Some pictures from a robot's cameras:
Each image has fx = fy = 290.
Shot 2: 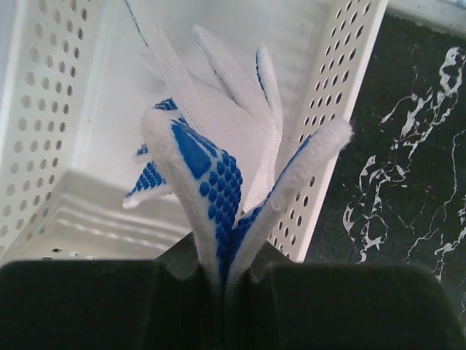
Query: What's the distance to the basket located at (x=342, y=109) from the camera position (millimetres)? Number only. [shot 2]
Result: 192
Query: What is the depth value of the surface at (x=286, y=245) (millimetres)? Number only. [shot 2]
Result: 220
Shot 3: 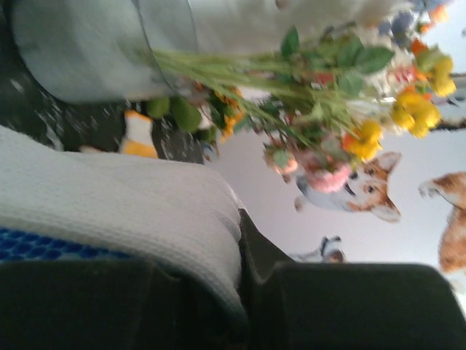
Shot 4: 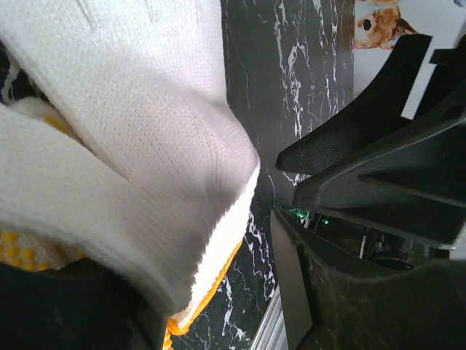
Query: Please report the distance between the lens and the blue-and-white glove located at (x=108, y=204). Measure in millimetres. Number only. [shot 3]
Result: 71
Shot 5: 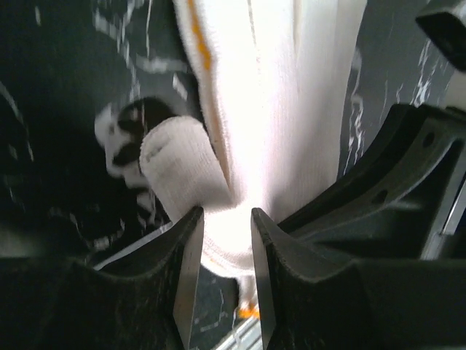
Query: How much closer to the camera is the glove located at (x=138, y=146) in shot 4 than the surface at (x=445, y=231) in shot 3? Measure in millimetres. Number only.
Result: 691
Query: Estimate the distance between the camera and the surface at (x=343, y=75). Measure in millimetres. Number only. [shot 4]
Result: 424
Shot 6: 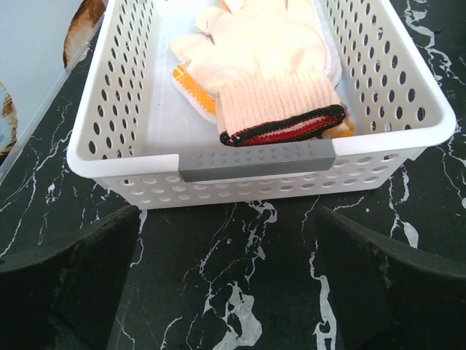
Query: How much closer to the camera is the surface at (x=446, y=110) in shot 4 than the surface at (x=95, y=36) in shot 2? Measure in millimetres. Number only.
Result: 118
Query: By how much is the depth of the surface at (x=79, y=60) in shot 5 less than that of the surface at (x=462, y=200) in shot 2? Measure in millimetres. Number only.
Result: 193
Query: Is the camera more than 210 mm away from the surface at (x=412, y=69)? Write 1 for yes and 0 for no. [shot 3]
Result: 1
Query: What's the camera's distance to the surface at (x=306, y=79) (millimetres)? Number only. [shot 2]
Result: 263
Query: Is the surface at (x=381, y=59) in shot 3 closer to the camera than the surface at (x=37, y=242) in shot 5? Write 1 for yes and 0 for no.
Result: 0
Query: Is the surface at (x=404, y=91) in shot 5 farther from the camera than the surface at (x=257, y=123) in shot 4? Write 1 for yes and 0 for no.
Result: 1
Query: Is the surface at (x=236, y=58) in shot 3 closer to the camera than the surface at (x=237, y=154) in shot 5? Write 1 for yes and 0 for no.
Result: 0
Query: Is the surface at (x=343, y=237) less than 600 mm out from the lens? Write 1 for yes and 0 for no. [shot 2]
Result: 1
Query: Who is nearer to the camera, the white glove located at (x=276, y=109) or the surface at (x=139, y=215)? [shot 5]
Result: surface at (x=139, y=215)
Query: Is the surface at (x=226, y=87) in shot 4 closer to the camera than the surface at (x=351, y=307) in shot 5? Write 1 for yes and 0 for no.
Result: 0
